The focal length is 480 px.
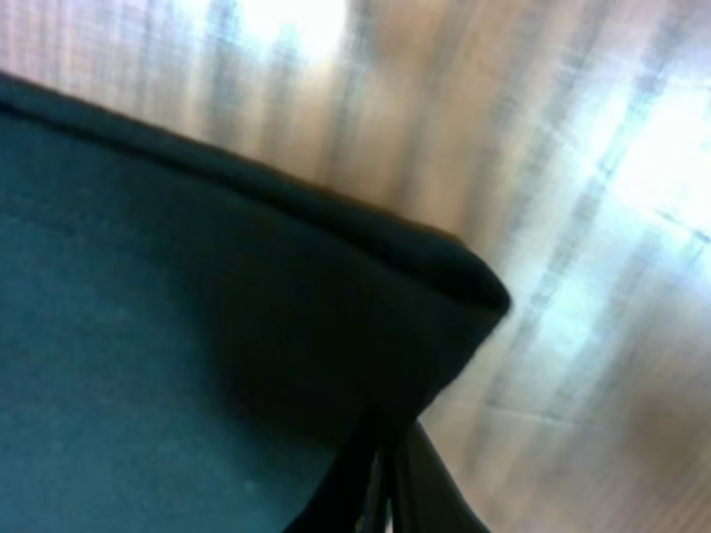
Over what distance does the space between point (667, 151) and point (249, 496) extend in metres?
0.11

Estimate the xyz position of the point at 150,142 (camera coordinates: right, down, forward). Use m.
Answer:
(-0.033, -0.020, 0.080)

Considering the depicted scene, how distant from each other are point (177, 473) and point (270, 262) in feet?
0.20

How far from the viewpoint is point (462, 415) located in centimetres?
9.9

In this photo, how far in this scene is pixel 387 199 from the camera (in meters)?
0.08

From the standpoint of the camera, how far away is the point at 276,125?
7.8cm

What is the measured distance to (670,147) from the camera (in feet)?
0.24

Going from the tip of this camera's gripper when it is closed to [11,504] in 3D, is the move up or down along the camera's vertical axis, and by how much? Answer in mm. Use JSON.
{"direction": "down", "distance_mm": 24}

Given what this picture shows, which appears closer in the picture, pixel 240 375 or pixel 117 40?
pixel 117 40

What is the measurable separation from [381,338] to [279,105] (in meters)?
0.04

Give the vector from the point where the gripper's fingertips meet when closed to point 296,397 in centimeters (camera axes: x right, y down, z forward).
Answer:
(-1.8, -0.7, 0.6)

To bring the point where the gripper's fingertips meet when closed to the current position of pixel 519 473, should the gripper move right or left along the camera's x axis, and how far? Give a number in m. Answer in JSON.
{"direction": "right", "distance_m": 0.030}

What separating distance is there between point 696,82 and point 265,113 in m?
0.07

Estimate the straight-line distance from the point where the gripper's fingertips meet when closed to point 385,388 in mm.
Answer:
10

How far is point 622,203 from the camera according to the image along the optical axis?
0.08 m

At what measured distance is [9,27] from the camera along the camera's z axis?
0.08 m

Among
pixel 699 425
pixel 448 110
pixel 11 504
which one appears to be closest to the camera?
pixel 448 110

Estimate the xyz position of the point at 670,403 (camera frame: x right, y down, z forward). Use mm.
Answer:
(64, 28, 93)

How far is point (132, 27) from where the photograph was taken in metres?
0.07

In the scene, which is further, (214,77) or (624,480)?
(624,480)

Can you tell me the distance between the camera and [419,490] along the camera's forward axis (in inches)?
2.44

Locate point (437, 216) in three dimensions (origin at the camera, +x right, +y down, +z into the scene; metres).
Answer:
(0.014, -0.008, 0.082)

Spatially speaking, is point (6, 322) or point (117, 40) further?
point (6, 322)

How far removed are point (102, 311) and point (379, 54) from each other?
70mm

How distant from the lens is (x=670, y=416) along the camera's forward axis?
9.4cm

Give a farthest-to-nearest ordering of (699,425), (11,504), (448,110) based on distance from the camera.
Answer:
(11,504) → (699,425) → (448,110)
